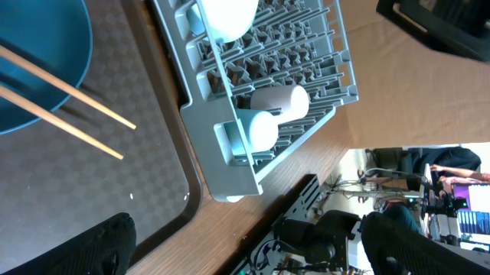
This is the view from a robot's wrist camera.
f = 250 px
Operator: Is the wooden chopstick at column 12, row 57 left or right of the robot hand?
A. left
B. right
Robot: A.
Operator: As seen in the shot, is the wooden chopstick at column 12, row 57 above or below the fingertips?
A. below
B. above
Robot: B.
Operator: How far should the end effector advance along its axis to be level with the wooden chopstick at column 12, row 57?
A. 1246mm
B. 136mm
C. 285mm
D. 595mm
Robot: B.
